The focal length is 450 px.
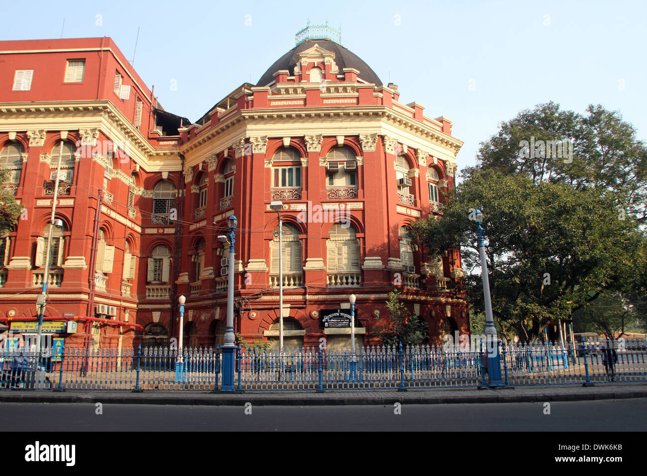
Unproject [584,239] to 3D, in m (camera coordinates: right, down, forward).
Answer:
(10.99, 0.05, 19.03)

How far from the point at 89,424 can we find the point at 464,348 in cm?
1256

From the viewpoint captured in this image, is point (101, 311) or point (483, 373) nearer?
point (483, 373)

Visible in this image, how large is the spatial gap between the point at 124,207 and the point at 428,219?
17.5 m

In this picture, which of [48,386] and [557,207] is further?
[557,207]

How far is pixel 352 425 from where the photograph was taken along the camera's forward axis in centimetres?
861

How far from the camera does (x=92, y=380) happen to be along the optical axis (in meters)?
15.5

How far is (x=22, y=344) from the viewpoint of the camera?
71.2 feet

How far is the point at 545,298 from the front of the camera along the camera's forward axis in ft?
67.7

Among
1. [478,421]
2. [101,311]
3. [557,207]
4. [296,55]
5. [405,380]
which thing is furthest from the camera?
[296,55]

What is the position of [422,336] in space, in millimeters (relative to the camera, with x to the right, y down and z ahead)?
(4645, 4622, 21109)

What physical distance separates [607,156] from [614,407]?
21.0m

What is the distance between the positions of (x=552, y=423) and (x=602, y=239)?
14.0 m

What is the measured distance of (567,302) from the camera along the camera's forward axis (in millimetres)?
21266

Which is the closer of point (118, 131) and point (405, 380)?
point (405, 380)

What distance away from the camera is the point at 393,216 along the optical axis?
24297mm

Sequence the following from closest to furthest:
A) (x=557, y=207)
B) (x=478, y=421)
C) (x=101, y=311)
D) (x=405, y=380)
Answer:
(x=478, y=421) → (x=405, y=380) → (x=557, y=207) → (x=101, y=311)

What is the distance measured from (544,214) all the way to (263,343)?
13.9 metres

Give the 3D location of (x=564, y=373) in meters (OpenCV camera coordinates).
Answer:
(8.21, 4.62, 15.37)

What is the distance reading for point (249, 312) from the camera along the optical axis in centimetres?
2270

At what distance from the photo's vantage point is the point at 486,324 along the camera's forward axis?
50.8 feet

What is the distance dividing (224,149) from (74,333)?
41.2 ft

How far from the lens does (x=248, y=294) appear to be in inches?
896
